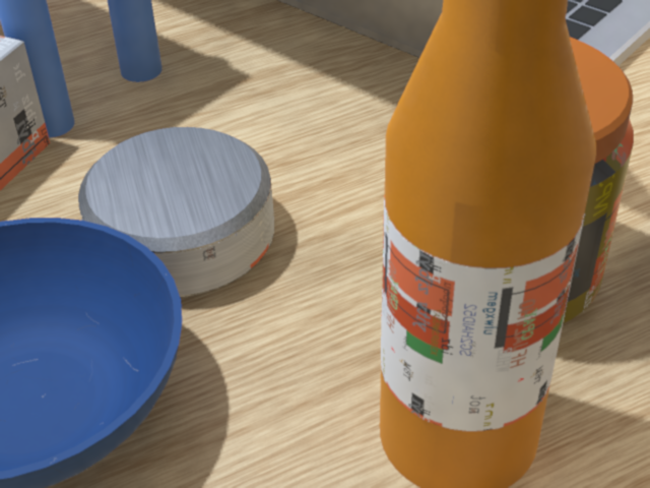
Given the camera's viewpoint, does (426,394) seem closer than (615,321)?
Yes

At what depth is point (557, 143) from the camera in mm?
266

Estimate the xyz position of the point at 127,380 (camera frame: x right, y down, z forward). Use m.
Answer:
(-0.078, 0.054, 0.396)

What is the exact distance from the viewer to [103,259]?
1.359 feet

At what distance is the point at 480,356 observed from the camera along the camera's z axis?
310 mm

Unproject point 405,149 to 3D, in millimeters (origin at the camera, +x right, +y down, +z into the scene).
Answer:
(22, -26, 278)

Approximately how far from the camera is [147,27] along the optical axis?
21.48 inches

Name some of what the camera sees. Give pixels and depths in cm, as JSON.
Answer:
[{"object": "can", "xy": [186, 202], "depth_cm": 43.2}]

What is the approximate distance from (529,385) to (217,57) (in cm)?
32.2

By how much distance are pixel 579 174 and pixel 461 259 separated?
0.130 ft

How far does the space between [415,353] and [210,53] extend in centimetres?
31.5

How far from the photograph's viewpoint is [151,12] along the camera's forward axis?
0.55 metres

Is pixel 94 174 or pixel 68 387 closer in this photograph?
pixel 68 387

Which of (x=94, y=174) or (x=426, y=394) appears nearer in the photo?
(x=426, y=394)

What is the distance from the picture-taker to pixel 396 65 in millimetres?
570

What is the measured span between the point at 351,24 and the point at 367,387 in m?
0.27

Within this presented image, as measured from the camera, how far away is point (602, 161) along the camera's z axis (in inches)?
14.55

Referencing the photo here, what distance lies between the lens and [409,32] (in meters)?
0.56
